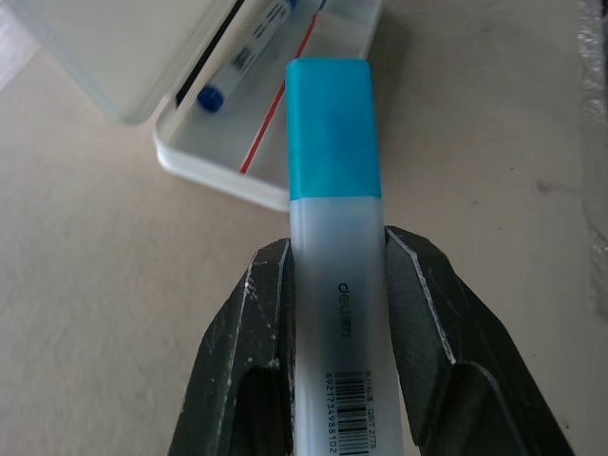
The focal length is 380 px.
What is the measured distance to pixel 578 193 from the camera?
0.218 meters

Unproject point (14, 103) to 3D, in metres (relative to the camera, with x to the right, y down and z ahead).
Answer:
(-0.146, -0.064, 0.186)

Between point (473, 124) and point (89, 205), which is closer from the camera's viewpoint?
point (89, 205)

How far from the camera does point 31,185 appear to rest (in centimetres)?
16.9

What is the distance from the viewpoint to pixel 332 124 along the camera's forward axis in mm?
99

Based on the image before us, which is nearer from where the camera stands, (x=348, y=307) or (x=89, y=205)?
(x=348, y=307)

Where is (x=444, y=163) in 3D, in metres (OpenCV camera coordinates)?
(0.079, -0.037, 0.212)

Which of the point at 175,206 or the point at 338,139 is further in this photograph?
the point at 175,206

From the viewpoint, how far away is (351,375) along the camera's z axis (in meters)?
0.087

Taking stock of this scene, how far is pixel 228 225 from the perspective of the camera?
0.176 metres

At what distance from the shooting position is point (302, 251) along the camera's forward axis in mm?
93

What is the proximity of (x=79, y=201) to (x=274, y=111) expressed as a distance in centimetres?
10.9

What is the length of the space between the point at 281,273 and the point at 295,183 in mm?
28

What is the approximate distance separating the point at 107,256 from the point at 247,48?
0.458 ft

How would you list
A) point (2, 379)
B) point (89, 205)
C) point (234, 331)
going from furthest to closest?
point (89, 205), point (2, 379), point (234, 331)

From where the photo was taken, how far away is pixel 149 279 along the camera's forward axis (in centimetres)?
15.9

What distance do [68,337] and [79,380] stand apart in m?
0.017

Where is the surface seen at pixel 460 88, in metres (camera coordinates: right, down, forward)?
(0.101, -0.092, 0.241)

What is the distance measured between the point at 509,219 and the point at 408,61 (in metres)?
0.122

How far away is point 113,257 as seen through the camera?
0.526 ft

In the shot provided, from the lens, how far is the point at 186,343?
0.150 meters

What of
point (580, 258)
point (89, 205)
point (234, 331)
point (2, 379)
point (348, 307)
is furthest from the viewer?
point (580, 258)

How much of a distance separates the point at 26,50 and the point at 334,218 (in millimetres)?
214
